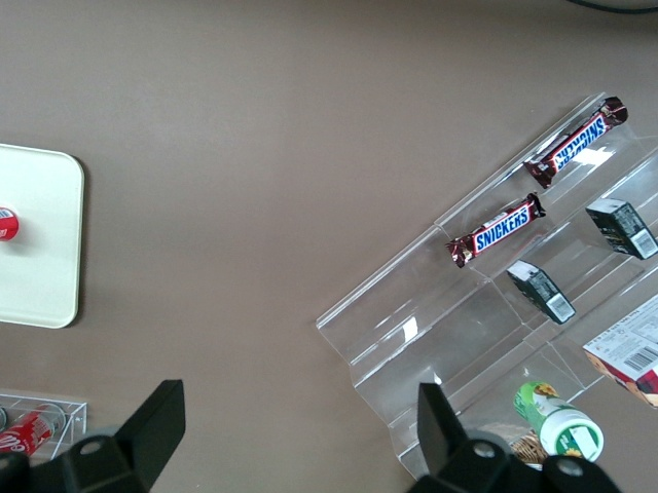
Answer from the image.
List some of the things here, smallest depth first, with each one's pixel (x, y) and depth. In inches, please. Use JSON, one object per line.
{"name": "small black box", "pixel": [529, 279], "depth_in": 18.3}
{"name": "chocolate candy bar", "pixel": [463, 250], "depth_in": 20.8}
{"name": "clear plastic bin", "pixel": [419, 317], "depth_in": 23.6}

